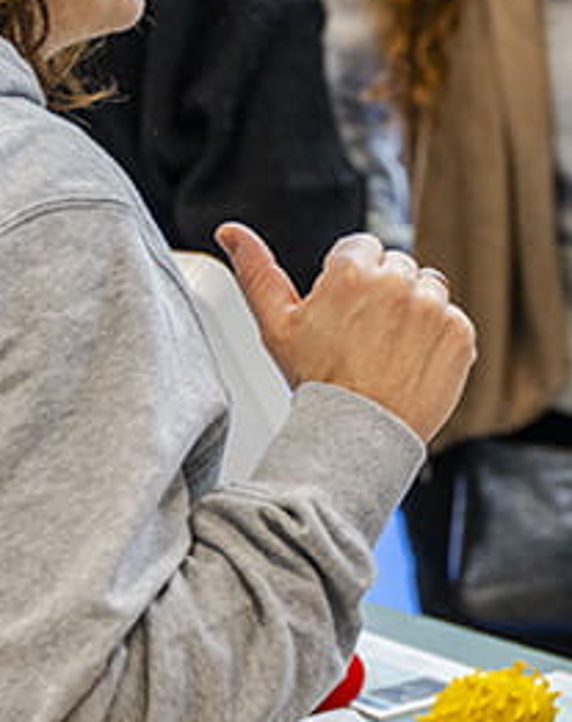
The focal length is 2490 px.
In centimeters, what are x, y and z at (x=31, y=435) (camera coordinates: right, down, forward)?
(-11, 3, 109)

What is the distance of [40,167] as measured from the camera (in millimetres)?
1145

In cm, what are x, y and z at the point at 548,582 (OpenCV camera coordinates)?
(27, 23, 255)

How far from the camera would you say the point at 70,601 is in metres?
1.08

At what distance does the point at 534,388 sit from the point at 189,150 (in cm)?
48

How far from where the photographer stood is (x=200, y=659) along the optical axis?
3.71 ft

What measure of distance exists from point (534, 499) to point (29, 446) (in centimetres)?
151

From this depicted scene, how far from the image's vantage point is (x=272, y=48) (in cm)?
233

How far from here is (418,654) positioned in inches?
74.2

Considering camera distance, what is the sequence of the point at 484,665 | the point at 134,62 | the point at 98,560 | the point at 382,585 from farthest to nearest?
the point at 382,585 > the point at 134,62 > the point at 484,665 > the point at 98,560

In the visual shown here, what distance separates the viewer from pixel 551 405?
258 centimetres

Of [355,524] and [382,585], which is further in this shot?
[382,585]

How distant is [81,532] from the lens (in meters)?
1.09

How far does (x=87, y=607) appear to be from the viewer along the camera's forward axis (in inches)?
42.5

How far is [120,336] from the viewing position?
1116 millimetres

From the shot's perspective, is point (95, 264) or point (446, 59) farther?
point (446, 59)

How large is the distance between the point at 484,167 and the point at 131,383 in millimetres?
1537

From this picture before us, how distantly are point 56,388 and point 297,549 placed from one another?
0.51ft

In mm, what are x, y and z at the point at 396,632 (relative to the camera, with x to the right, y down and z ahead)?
(86, 211, 1950)

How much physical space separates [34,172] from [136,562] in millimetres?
186

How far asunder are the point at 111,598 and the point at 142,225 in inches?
7.3

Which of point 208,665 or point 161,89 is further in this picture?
point 161,89

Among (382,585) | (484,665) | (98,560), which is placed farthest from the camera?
(382,585)
